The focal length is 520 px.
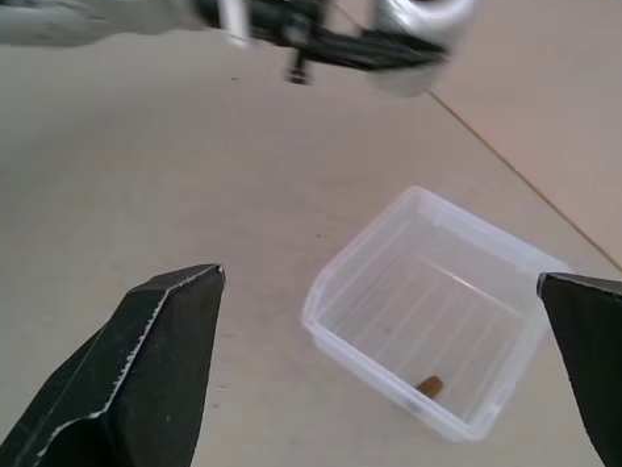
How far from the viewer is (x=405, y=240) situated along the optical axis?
12.50 inches

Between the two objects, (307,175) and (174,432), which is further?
(307,175)

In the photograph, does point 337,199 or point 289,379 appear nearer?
point 289,379

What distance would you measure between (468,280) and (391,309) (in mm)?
54

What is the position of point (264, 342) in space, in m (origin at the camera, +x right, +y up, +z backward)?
(-0.024, -0.058, -0.277)

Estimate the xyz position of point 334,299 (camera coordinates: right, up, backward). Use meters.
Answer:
(0.013, -0.036, -0.287)

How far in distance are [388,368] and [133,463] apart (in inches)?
8.61

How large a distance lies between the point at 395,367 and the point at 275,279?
3.39 inches

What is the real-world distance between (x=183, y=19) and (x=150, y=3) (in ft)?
0.058

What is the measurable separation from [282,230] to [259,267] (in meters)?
0.034

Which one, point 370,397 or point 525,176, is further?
point 525,176

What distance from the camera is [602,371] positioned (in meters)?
0.080

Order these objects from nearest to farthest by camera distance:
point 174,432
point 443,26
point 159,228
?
point 174,432
point 443,26
point 159,228

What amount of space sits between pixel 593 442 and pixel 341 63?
219 mm

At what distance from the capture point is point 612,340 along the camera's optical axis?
77mm

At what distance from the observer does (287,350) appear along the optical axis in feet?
0.903

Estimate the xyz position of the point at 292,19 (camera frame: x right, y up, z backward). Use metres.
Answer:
(-0.009, 0.105, -0.253)

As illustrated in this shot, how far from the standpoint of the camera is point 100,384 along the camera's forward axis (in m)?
0.063

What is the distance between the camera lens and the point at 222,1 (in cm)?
25.9

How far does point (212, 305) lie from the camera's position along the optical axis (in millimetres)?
100

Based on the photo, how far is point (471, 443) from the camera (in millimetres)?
246

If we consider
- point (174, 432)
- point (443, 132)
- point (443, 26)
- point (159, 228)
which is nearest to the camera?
point (174, 432)

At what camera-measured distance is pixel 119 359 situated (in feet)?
0.216
